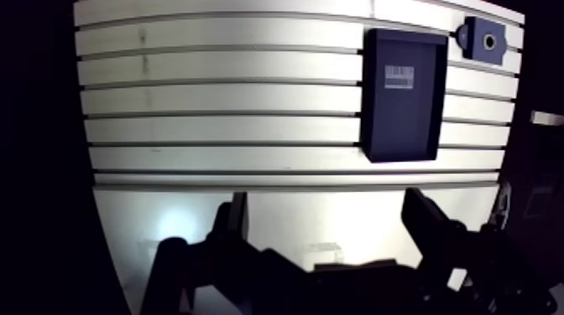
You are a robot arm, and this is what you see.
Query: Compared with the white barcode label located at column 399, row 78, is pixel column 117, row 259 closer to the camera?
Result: no
